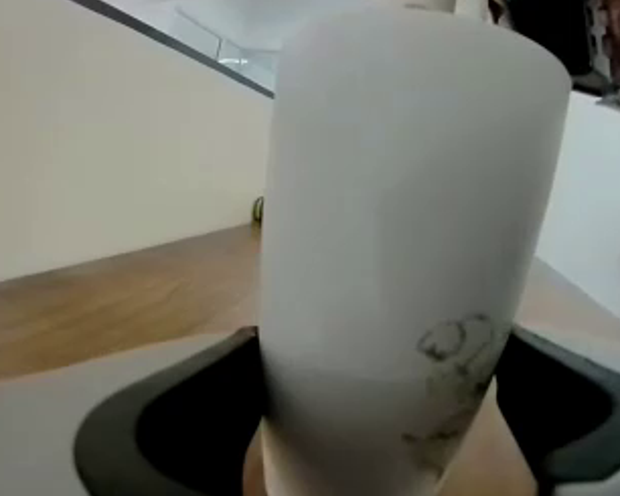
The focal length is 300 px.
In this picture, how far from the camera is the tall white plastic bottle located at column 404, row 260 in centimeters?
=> approx. 5.6 cm
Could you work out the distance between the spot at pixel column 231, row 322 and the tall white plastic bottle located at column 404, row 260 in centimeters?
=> approx. 22.9 cm
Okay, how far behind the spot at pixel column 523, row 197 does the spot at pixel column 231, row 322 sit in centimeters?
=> approx. 21.1 cm
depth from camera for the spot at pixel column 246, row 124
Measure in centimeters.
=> approx. 54.3 cm
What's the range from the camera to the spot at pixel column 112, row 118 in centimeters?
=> approx. 30.9 cm
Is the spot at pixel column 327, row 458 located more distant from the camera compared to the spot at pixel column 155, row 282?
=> no
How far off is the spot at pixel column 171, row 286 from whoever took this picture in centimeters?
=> approx. 31.1 cm
